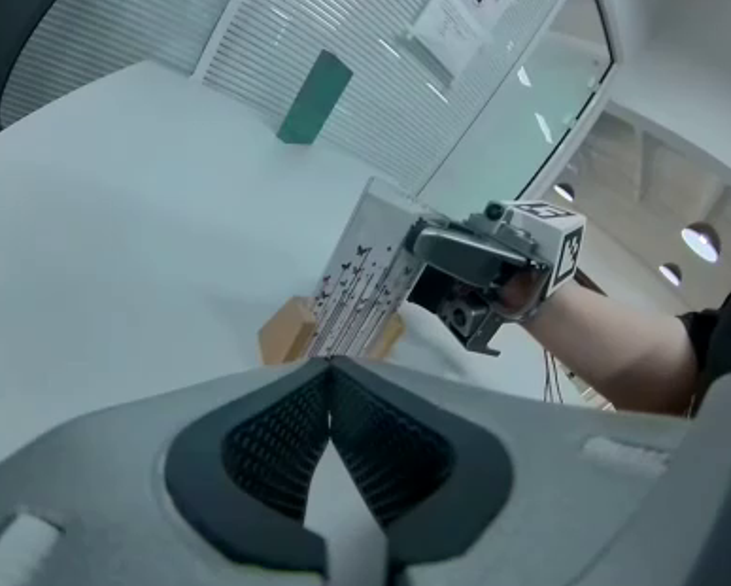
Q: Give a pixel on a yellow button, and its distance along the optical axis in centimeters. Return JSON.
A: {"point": null, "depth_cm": null}
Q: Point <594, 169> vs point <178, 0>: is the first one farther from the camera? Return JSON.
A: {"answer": true}
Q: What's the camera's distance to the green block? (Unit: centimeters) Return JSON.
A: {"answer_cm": 58.2}
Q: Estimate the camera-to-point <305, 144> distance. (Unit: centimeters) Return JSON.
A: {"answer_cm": 71.7}
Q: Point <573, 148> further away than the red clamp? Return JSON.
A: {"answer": null}
